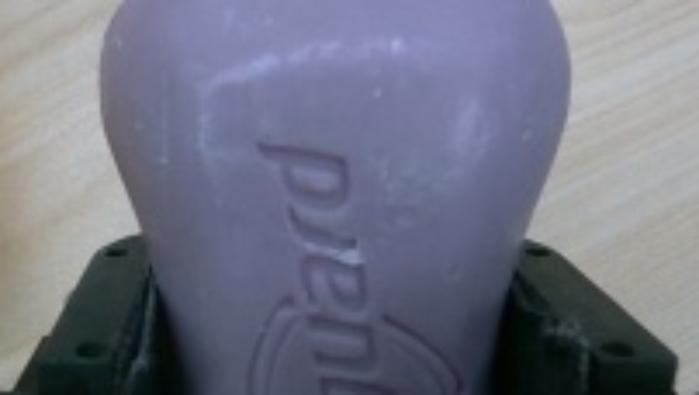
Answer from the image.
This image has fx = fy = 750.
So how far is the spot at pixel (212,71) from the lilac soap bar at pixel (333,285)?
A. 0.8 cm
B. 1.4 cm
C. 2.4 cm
C
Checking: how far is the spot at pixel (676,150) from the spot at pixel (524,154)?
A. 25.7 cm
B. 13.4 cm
B
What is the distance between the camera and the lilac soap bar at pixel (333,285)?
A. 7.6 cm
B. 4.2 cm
A
